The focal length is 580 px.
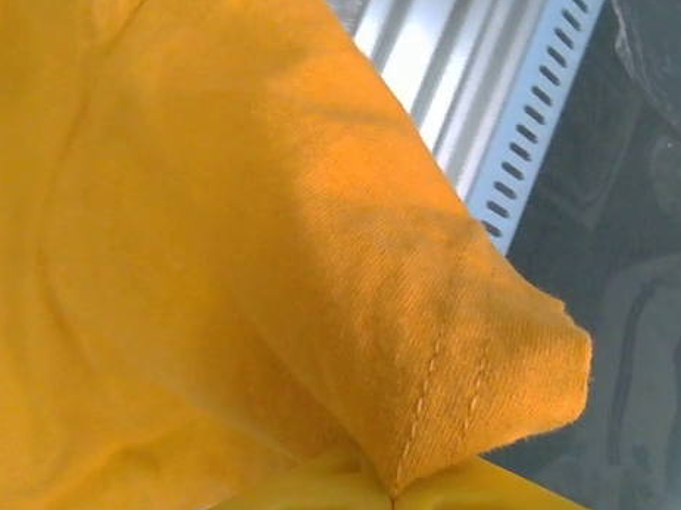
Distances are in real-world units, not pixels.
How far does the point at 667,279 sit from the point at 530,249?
145mm

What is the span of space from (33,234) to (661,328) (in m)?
0.389

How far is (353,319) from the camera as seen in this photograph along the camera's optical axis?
91 mm

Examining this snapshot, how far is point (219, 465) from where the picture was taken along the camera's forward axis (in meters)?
0.205

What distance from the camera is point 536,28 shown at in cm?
28.5

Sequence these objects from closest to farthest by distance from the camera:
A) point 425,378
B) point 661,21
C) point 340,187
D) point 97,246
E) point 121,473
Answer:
1. point 425,378
2. point 340,187
3. point 97,246
4. point 121,473
5. point 661,21

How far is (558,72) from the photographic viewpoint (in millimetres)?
299

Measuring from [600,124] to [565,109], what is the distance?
0.033m

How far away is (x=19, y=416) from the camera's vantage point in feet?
0.636

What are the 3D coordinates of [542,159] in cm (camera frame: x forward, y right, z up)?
(30.4, 10.9, 5.2)

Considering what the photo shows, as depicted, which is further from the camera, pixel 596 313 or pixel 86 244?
pixel 596 313

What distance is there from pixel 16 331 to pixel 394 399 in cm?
16.0

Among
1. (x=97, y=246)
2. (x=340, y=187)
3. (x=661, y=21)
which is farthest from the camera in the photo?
(x=661, y=21)

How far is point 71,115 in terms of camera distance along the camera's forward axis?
18.7cm

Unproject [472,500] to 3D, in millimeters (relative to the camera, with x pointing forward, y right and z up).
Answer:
(69, 16, -30)

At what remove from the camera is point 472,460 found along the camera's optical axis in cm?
8.0

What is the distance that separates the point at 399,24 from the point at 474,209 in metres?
0.096

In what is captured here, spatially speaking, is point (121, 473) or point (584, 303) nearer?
point (121, 473)

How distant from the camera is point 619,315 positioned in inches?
14.41

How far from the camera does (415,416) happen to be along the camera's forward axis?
0.249 feet

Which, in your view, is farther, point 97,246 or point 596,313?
point 596,313

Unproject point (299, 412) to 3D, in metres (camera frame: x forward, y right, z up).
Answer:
(0.124, -0.009, -0.034)

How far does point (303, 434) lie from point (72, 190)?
11.4 cm
